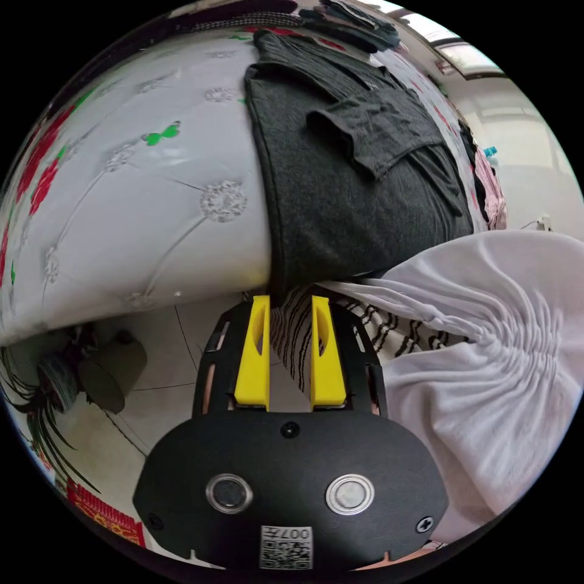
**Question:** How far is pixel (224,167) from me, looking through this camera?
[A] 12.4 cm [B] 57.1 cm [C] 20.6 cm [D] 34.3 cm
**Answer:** A

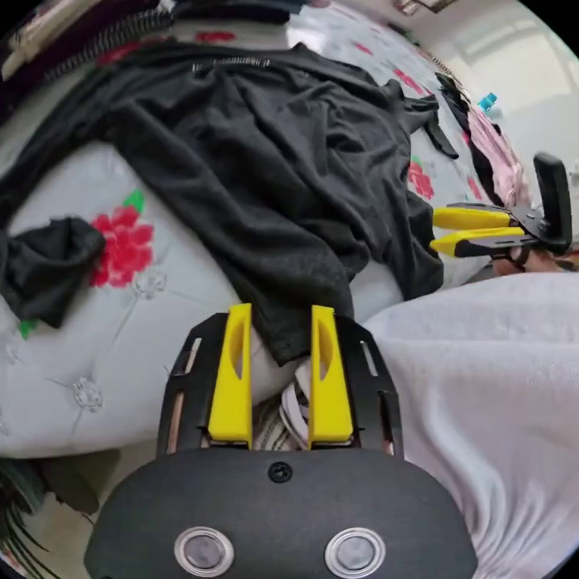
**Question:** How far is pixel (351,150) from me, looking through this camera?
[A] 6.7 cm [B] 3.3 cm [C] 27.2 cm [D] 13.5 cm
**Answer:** C

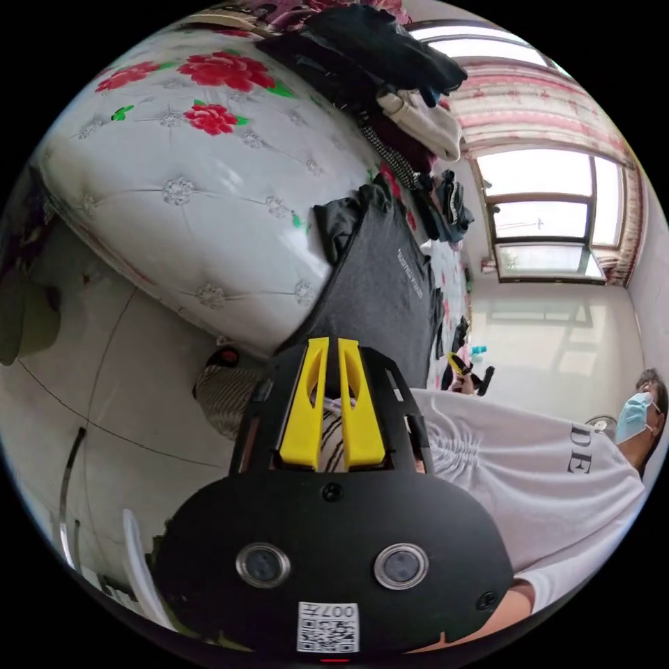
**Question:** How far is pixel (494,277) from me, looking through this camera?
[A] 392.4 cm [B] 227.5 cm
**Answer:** B

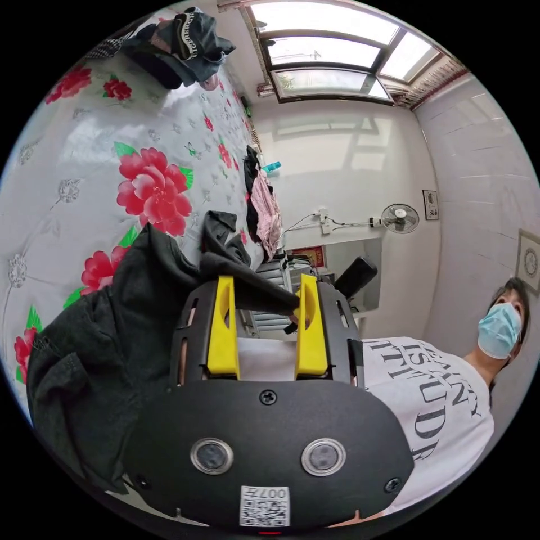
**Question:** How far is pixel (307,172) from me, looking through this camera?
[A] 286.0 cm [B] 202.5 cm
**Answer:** B

